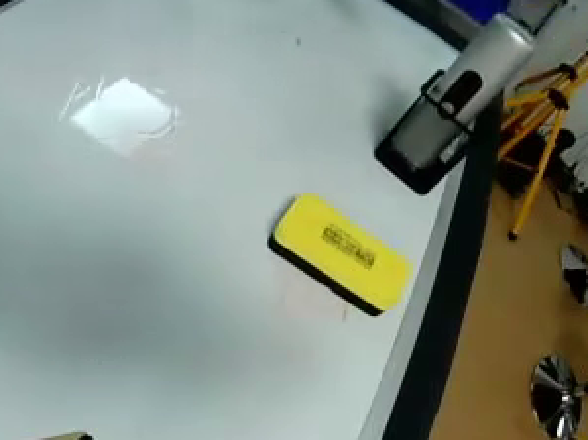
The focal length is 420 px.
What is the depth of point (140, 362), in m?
0.241
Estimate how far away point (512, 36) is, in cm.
28.6
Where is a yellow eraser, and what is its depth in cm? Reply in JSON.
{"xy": [339, 254], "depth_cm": 31.6}
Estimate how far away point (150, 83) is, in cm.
34.5
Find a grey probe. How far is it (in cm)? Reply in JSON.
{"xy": [476, 69], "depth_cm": 31.9}
